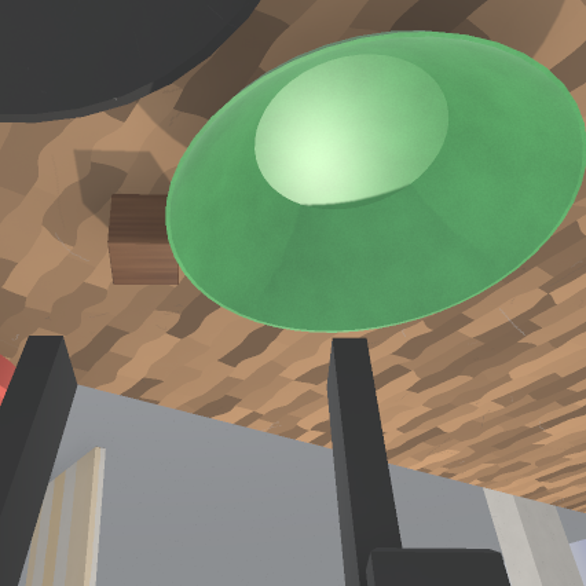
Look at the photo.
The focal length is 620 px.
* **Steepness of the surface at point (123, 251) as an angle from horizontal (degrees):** 1
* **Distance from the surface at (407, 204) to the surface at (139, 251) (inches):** 4.3
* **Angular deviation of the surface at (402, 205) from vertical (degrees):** 41
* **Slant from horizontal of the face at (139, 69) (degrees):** 57
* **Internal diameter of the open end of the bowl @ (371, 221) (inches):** 5.2
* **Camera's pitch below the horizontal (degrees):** 36
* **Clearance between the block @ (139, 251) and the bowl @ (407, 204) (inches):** 0.6
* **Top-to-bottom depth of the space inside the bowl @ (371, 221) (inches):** 1.6
